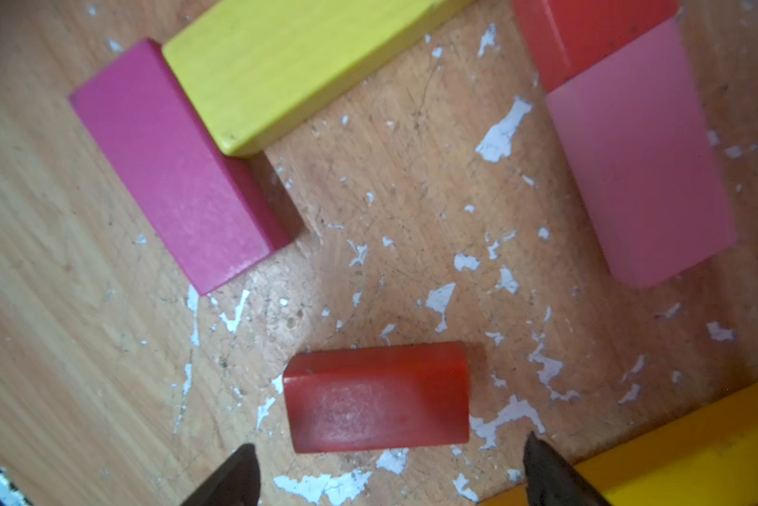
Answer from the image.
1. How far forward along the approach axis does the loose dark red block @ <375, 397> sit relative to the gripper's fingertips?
1.4 cm forward.
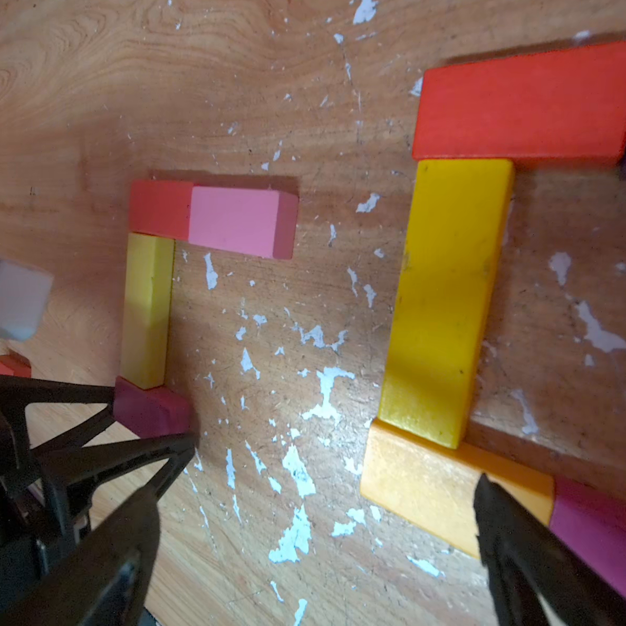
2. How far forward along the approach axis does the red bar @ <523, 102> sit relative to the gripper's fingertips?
5.8 cm forward.
